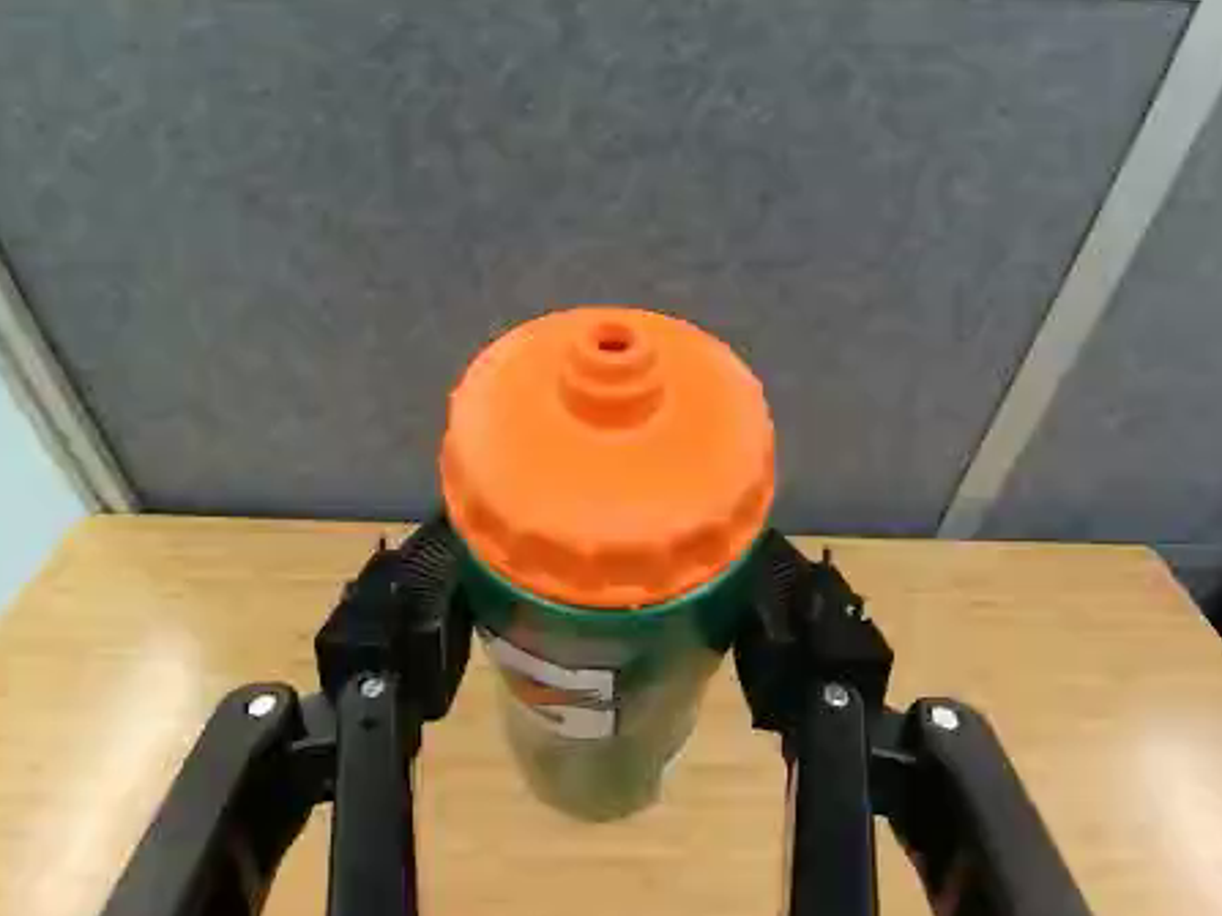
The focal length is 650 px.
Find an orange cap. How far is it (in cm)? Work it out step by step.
Position in the image: (611, 468)
Edges: (441, 458), (772, 458)
Size in pixels = 772 - 441 = 331 px
Actual size ≈ 6.4 cm
Distance = focal length * actual size / size in pixels = 650 * 6.4 / 331 = 12.6 cm
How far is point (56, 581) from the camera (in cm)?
57.5
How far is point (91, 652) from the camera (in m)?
0.525
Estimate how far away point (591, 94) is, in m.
0.421
